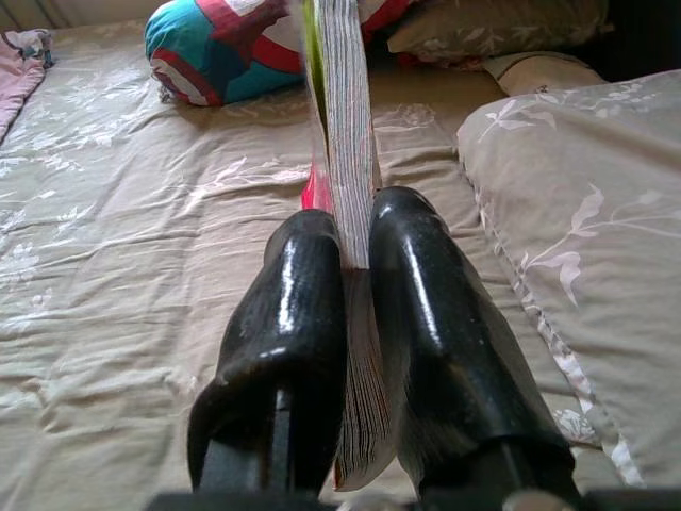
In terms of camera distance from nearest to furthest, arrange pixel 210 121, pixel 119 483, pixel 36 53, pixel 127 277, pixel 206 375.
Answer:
pixel 119 483 → pixel 206 375 → pixel 127 277 → pixel 210 121 → pixel 36 53

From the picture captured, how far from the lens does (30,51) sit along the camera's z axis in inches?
39.59

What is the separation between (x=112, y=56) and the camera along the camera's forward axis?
1061mm

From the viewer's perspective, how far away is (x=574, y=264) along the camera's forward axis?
16.38 inches

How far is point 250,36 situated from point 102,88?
1.347 feet

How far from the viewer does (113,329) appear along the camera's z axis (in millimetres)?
512

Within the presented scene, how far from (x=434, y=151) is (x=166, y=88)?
1.929 ft

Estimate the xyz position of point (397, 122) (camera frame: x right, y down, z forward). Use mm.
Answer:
(109, -230, 763)

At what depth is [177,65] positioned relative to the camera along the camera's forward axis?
780 millimetres

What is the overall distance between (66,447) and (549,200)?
562 millimetres

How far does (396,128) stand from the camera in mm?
754

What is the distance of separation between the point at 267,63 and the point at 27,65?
0.627 meters

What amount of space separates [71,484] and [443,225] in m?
0.466

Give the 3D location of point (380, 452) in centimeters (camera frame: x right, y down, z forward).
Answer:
(1.1, 5.0, 10.5)

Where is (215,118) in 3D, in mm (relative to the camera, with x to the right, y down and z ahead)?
(-233, -255, 821)

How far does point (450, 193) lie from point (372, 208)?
581 mm

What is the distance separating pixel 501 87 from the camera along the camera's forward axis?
79.1cm

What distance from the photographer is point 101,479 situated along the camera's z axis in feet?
1.293

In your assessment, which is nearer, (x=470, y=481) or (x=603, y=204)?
(x=470, y=481)

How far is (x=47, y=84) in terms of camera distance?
980mm

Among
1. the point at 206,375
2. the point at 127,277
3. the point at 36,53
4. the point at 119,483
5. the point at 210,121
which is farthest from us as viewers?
the point at 36,53

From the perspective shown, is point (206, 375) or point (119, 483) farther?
point (206, 375)

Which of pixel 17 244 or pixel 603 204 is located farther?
pixel 17 244
